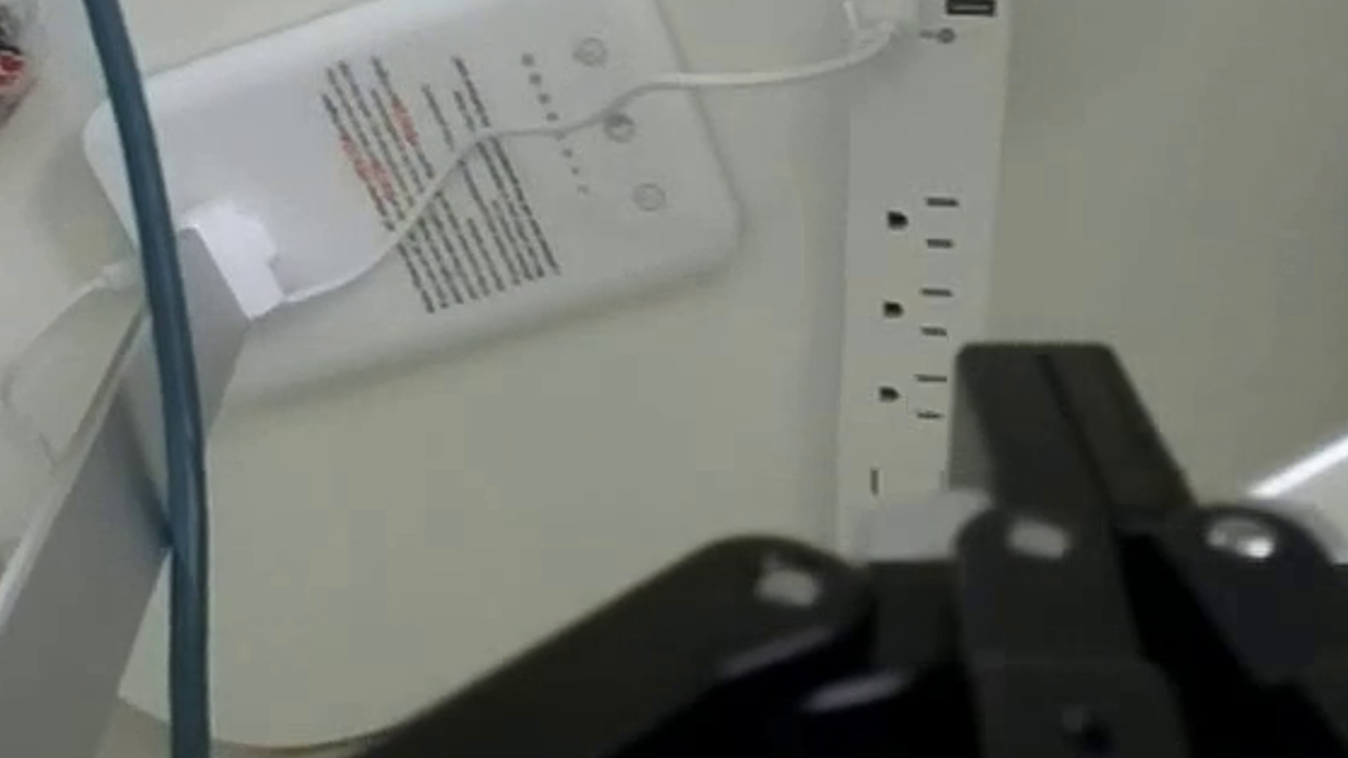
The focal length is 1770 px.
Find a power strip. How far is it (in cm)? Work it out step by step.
Pixel: (926, 107)
Opposite edges: (849, 227), (994, 231)
Span in the image = sqrt((994 - 849)**2 + (231 - 227)**2) = 145 px
Actual span ~ 4.1 cm
Depth = focal length * actual span / span in the image = 1770 * 4.1 / 145 = 50.0 cm
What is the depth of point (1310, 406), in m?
0.552
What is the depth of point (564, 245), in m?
0.541
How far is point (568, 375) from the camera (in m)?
0.575
